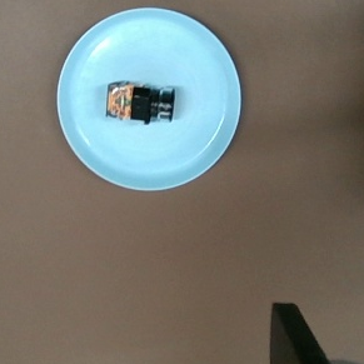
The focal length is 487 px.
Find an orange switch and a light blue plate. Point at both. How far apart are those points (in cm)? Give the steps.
Orange switch: pixel (140, 103), depth ≈ 47.4 cm
Light blue plate: pixel (168, 160), depth ≈ 51.8 cm
Offset across the image ≈ 6.4 cm
Depth offset = 51.8 − 47.4 = 4.4 cm
Distance = √(offset across the image² + depth offset²) = √(6.4² + 4.4²) = 7.8 cm
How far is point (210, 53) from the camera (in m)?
0.484
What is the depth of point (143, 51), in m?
0.490
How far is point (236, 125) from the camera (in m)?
0.513
